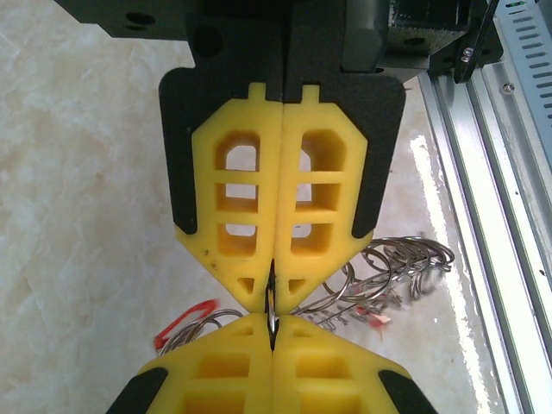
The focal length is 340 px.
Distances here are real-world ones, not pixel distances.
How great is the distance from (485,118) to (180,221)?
34.4 cm

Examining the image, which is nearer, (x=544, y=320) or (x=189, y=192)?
(x=189, y=192)

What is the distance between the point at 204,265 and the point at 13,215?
412 millimetres

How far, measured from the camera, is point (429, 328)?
11.42 inches

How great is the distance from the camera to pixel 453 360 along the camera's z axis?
0.281m

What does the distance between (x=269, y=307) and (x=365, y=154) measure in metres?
0.049

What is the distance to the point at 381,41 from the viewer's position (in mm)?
69

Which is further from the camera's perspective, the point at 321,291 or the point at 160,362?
the point at 321,291

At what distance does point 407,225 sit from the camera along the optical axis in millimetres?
313

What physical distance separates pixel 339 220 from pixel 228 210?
28 mm

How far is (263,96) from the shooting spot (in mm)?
73

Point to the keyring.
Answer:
(272, 322)

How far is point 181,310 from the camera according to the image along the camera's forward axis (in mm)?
331

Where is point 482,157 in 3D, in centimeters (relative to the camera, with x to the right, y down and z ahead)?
(20.0, -4.9, 31.7)

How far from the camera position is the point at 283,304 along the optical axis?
9.6cm

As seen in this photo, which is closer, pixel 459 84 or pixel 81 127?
pixel 459 84

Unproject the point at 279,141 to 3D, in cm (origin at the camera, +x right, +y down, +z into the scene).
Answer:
(0.2, -1.6, 7.7)

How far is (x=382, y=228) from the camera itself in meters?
0.317
